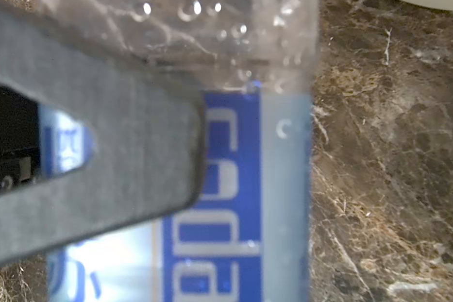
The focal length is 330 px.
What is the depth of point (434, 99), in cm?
20.2
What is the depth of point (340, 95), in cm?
22.6
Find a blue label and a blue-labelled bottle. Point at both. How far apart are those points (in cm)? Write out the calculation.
Blue label: pixel (212, 239), depth ~ 5.1 cm
Blue-labelled bottle: pixel (180, 295), depth ~ 5.1 cm
Gap in the image plane ~ 1.0 cm
Depth gap = 5.1 - 5.1 = 0.0 cm
Straight-line distance = sqrt(gap in the image plane**2 + depth gap**2) = sqrt(1.0**2 + 0.0**2) = 1.0 cm
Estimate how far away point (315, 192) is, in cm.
21.7
